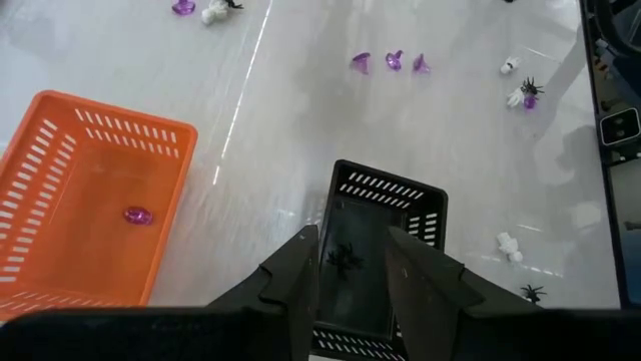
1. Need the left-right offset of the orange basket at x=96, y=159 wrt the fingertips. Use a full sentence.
The lateral move that lines the hand up with the orange basket at x=96, y=159 is 20.8 cm to the left.
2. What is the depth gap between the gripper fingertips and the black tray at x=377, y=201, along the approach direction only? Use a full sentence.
Depth-wise, along the approach, the black tray at x=377, y=201 lies in front of the fingers by 21.0 cm.
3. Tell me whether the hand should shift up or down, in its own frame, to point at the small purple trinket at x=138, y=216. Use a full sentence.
To aim directly at the small purple trinket at x=138, y=216, the end effector must shift, in its own frame, down.
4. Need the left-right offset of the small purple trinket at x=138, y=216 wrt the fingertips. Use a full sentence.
In the left-right direction, the small purple trinket at x=138, y=216 is displaced from the claw by 16.8 cm to the left.
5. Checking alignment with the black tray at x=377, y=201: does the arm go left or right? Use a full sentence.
The side of the gripper that the black tray at x=377, y=201 is on is the right.
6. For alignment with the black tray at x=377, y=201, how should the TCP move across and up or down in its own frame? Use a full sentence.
The in-plane displacement from the gripper axis to the black tray at x=377, y=201 amounts to 4.4 cm to the right and 7.4 cm down.
